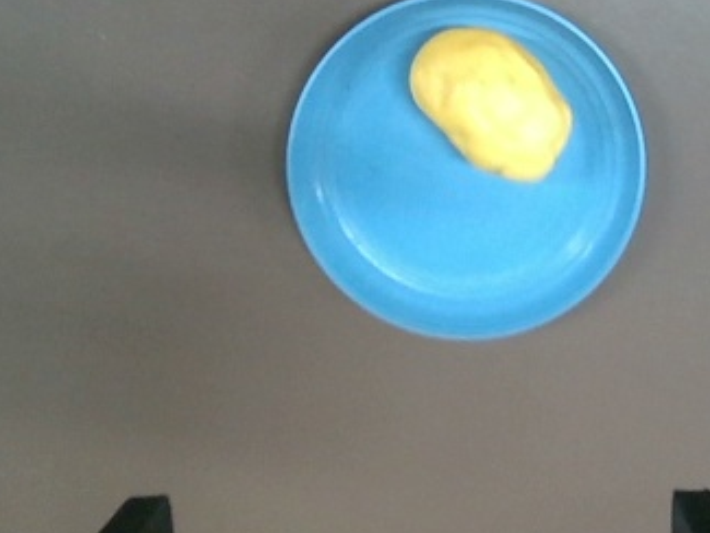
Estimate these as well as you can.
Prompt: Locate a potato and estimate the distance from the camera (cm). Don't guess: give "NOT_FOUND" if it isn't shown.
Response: <488, 103>, 42 cm

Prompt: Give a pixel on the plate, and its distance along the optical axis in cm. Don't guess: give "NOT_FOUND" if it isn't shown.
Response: <453, 252>, 49 cm

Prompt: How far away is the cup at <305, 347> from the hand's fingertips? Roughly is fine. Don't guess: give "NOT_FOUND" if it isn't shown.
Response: NOT_FOUND

